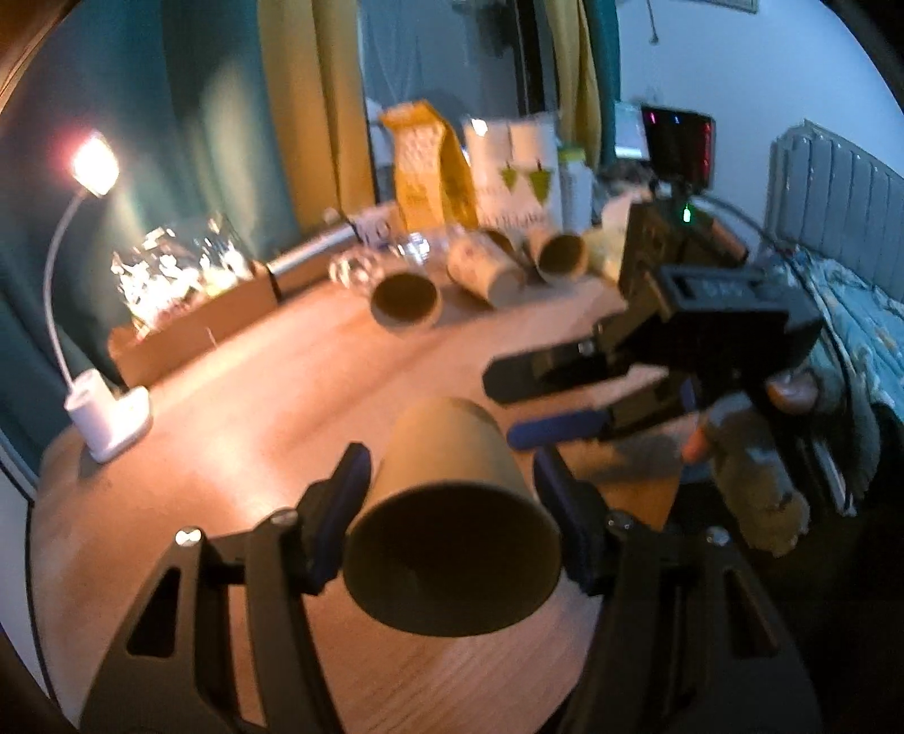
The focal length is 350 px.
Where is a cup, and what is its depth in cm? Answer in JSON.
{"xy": [478, 266], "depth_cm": 37.7}
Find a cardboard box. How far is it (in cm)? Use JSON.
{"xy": [233, 314], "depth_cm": 40.9}
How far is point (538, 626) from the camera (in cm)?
13.7
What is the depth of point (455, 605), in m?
0.088
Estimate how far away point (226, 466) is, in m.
0.235
